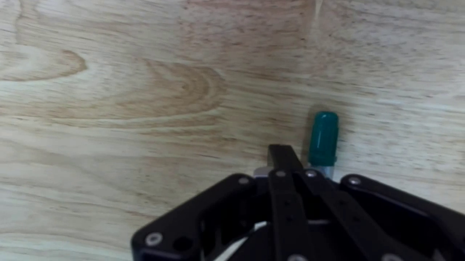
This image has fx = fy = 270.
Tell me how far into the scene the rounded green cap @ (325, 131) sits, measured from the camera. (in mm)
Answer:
about 168 millimeters
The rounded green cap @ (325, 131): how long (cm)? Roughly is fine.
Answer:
about 3 centimeters
